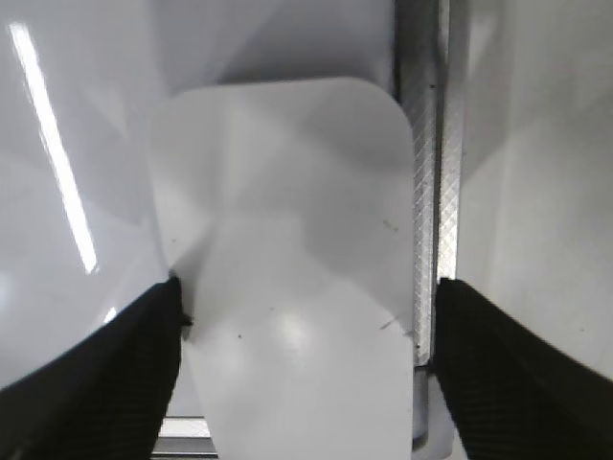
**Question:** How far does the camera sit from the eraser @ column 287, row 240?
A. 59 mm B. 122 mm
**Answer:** B

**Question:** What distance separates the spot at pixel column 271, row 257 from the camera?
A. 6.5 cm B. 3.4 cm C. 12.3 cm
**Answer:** C

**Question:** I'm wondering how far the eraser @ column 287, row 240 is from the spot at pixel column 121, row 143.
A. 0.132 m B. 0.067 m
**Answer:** B

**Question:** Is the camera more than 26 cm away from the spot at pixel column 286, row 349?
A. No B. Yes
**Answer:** A

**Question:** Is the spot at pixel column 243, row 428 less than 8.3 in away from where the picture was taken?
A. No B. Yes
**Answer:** B

